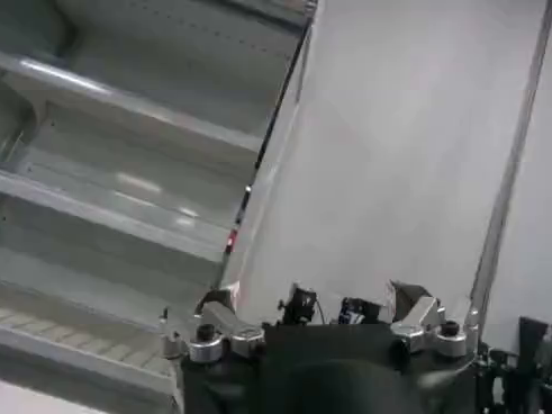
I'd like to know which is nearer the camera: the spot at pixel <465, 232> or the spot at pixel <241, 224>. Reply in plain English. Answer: Comparing the spot at pixel <465, 232> with the spot at pixel <241, 224>, the nearer to the camera is the spot at pixel <241, 224>.
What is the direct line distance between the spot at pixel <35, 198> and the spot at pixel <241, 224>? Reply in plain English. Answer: From the spot at pixel <35, 198> to the spot at pixel <241, 224> it is 0.57 meters.
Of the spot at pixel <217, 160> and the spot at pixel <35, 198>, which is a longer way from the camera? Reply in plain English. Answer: Of the two, the spot at pixel <217, 160> and the spot at pixel <35, 198>, the farther is the spot at pixel <217, 160>.
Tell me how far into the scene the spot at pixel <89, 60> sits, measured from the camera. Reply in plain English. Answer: By my estimate, the spot at pixel <89, 60> is 1.55 meters from the camera.
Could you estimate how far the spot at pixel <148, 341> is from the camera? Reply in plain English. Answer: In camera coordinates, the spot at pixel <148, 341> has a depth of 1.24 meters.
